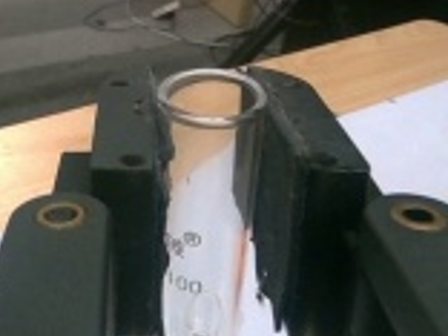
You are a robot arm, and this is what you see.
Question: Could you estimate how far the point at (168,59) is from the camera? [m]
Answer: 1.764 m from the camera.

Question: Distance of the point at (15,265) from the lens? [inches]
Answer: 2.5 in or so.

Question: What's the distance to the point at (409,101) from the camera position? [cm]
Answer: It's roughly 47.5 cm from the lens.

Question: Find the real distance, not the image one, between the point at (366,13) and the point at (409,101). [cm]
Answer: My estimate is 110.9 cm.

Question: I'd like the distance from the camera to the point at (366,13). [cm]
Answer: Roughly 151.7 cm from the viewpoint.

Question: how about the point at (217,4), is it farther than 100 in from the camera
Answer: No

